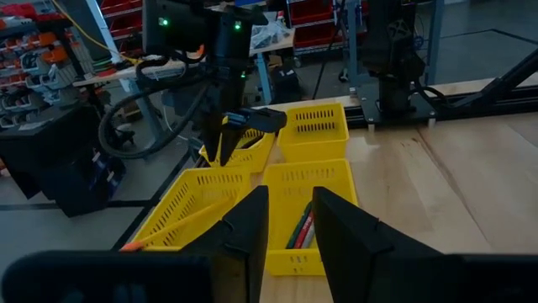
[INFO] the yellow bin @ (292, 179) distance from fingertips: 11 inches.
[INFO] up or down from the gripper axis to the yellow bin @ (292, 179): Down.
